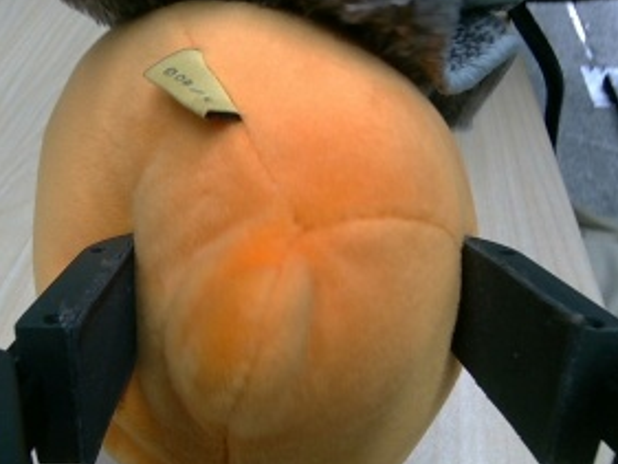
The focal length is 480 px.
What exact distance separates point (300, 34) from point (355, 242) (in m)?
0.04

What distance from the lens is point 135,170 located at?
0.08 m

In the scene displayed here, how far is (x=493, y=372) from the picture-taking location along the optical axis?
0.09 meters

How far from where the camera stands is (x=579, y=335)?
0.225ft

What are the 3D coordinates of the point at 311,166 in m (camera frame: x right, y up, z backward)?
(0.000, 0.010, -0.076)

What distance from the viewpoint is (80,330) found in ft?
0.20

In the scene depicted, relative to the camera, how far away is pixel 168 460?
80mm

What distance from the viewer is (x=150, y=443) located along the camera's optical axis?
0.265ft

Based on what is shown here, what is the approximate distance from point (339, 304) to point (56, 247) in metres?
0.06

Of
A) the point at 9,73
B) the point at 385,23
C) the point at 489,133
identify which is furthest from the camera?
the point at 9,73

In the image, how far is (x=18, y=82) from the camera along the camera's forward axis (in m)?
0.27

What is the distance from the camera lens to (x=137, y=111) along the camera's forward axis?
8.1 centimetres

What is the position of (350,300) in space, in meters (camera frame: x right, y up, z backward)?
(0.006, -0.010, -0.075)

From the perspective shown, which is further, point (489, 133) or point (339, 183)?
point (489, 133)

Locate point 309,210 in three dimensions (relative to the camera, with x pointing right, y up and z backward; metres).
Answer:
(0.000, 0.003, -0.075)

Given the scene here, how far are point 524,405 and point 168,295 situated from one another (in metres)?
0.06

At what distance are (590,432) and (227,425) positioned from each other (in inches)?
2.07

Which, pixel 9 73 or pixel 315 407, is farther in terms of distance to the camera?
pixel 9 73

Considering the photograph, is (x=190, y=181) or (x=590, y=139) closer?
(x=190, y=181)

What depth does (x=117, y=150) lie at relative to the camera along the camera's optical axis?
8.2 cm

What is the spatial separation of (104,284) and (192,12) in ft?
0.17

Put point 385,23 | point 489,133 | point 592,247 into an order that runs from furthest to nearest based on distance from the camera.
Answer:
1. point 592,247
2. point 489,133
3. point 385,23
